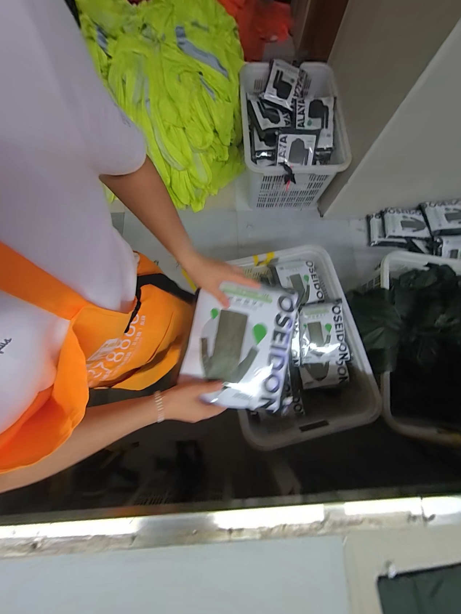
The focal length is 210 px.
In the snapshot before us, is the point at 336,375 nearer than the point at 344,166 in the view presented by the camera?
Yes

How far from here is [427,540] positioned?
1.342 feet

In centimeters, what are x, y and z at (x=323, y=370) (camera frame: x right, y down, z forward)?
(42.8, 29.2, 97.0)

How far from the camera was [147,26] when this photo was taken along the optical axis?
107.9 centimetres

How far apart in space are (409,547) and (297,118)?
1.768 metres

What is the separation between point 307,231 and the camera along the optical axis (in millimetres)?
1487

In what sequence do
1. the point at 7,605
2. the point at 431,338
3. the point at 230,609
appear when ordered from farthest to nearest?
the point at 431,338 → the point at 7,605 → the point at 230,609

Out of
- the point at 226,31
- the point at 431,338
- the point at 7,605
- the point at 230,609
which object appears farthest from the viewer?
the point at 226,31

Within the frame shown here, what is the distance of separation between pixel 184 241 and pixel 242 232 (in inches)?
47.81

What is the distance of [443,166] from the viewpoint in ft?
3.859

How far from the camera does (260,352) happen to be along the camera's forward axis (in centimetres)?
41.9

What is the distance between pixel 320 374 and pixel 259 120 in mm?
1504

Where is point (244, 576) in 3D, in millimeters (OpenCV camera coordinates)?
(29, 564, 439)

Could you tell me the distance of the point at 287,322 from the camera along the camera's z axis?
43.7 cm

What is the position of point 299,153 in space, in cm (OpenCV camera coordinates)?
(38.4, -85.9, 117.6)

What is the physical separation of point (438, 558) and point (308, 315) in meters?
0.698

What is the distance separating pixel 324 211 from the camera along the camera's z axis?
1.462 m

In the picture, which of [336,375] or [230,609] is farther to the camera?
[336,375]

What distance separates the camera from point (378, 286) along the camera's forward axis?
108.4cm

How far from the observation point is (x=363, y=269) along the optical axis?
4.588 feet

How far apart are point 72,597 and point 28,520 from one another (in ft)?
1.876

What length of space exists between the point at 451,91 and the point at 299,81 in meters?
0.785

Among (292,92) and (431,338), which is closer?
(431,338)
